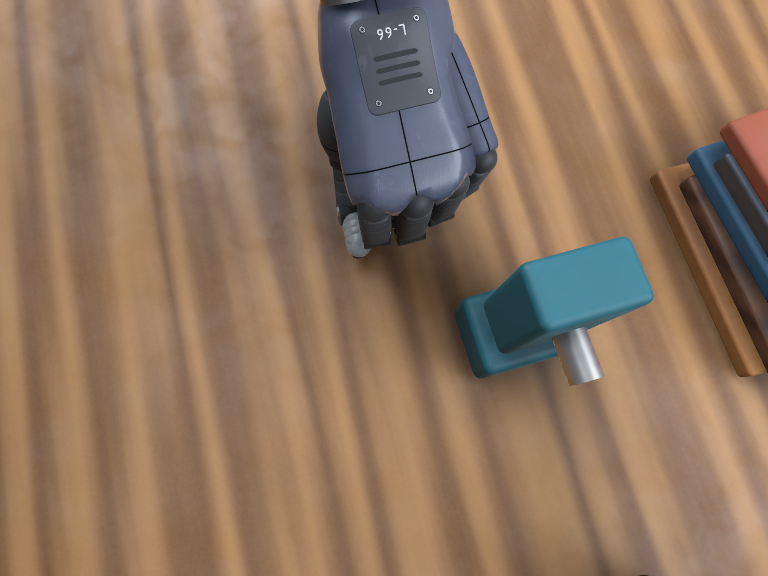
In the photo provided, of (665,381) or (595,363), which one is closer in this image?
(595,363)

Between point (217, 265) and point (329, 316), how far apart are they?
7.7cm

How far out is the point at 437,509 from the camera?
0.967 ft

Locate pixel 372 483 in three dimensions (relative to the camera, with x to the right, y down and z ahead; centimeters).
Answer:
(-0.7, 11.1, 29.6)

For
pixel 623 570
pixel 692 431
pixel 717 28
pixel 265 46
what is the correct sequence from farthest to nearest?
pixel 717 28 > pixel 265 46 > pixel 692 431 > pixel 623 570

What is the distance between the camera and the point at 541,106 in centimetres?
36.6

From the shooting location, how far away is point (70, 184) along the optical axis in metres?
0.333

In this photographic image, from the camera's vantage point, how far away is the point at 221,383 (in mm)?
306

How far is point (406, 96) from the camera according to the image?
9.22 inches

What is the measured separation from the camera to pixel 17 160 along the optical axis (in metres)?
0.336

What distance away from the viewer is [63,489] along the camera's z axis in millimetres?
288

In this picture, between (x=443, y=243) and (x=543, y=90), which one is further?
(x=543, y=90)

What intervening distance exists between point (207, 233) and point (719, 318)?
1.059 feet

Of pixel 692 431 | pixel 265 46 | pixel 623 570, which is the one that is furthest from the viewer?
pixel 265 46

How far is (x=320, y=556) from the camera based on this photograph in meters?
0.286

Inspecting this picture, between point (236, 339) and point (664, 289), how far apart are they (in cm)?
27.1

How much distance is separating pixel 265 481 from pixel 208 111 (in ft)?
0.787

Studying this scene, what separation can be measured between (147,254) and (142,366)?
69mm

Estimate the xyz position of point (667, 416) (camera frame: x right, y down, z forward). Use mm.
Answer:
(170, 77, 315)

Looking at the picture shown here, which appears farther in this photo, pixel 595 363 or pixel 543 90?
pixel 543 90

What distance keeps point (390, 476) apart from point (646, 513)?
148 mm

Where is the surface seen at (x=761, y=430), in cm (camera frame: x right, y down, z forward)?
(22.7, 8.6, 31.5)

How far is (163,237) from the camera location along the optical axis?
327 millimetres
